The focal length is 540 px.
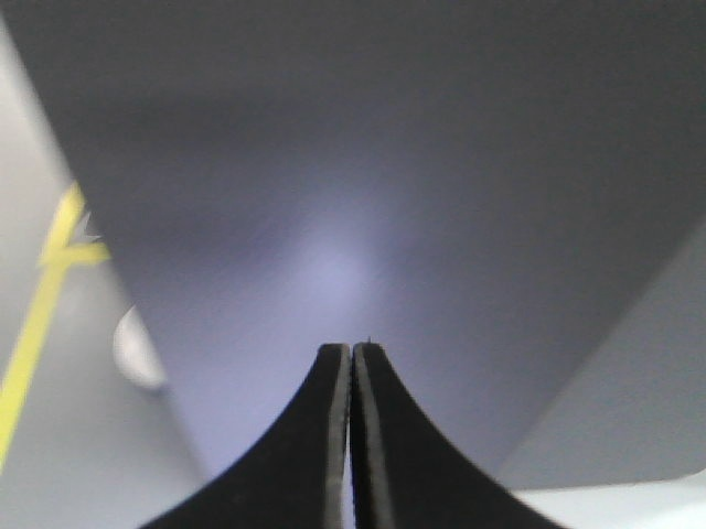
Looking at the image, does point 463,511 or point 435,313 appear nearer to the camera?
point 463,511

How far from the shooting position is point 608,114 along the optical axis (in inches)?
12.60

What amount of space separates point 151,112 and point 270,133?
0.07 m

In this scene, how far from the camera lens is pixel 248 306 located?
0.45 meters

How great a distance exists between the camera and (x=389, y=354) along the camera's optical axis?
0.52m

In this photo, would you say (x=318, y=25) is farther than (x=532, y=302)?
No

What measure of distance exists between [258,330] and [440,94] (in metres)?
0.27

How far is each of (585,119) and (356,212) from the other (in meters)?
0.15

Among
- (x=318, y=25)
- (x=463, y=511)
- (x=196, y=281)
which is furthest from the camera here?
(x=196, y=281)

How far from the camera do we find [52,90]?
27.8cm

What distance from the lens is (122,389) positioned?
126.3 cm

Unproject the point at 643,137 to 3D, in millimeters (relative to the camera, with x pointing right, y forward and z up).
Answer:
(173, 335, 66)

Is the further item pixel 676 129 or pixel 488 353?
pixel 488 353

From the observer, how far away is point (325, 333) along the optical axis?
49.3 centimetres

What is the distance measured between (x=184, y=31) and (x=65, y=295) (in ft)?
4.57

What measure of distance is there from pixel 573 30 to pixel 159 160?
0.24 meters

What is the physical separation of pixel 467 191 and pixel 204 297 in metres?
0.22

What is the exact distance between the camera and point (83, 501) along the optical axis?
3.542ft

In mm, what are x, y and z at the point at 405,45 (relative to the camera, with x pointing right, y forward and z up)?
(24, 278, 102)

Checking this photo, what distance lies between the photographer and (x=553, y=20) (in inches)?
10.72

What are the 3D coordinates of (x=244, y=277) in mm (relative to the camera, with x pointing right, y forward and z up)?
(-88, 419, -24)

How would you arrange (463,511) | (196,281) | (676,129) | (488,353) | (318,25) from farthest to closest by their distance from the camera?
(488,353) → (196,281) → (676,129) → (318,25) → (463,511)

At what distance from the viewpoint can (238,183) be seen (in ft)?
1.12
